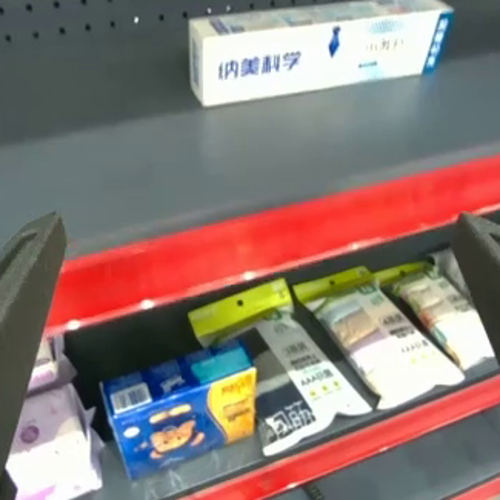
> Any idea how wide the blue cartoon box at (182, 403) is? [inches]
6.2 in
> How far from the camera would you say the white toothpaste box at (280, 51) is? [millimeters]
393 mm
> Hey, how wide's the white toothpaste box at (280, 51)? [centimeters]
6.3 cm
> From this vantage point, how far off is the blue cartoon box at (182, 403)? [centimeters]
53.1 cm
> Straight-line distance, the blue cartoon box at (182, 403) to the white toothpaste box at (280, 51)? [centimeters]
35.8 cm
